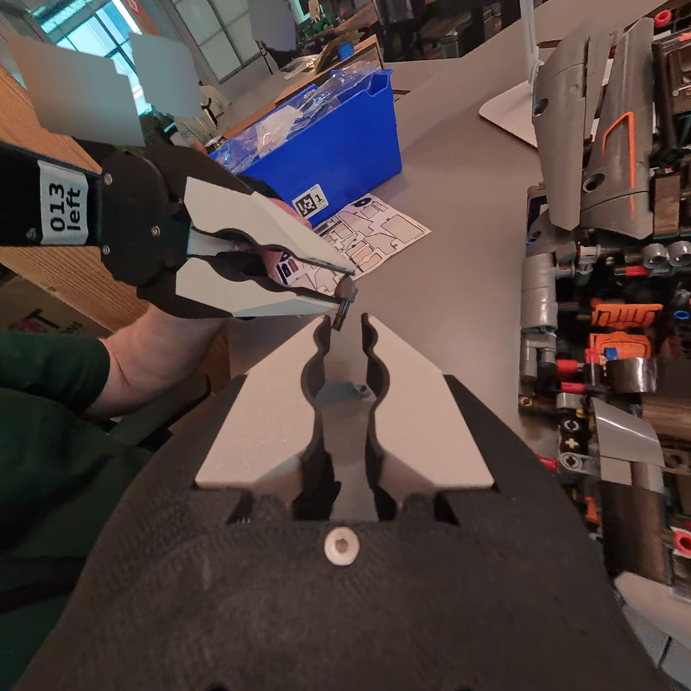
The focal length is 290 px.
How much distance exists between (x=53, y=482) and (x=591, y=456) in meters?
0.36

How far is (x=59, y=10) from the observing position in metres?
3.72

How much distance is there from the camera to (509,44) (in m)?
0.49

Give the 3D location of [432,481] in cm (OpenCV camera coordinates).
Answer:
(1.9, 3.0, 6.4)

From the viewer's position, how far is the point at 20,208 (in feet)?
0.44

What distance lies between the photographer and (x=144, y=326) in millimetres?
341

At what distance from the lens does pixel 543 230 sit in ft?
0.57

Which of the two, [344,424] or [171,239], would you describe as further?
[344,424]

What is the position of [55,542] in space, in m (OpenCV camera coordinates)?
(-0.218, 0.148, 0.218)

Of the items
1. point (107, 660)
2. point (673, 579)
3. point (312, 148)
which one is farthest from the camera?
point (312, 148)

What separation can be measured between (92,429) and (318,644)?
38.0 centimetres

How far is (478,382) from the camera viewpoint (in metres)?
0.18

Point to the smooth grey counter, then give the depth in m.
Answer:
[460, 284], 0.237 m

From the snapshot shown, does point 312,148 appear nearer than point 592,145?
No

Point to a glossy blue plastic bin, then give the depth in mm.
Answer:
(336,149), 341 mm

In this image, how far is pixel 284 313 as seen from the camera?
16.3 centimetres

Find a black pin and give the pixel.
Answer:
(341, 312)

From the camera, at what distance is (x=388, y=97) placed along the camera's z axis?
323 millimetres

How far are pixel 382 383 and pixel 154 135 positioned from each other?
5120 millimetres

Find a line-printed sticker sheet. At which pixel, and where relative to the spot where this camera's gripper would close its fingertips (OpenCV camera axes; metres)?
[374, 231], offset (0.032, -0.116, 0.181)

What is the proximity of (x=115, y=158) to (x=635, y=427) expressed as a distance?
0.908 feet

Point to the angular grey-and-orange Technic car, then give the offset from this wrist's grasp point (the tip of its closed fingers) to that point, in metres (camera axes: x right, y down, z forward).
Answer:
(613, 262), offset (0.131, -0.026, -0.010)
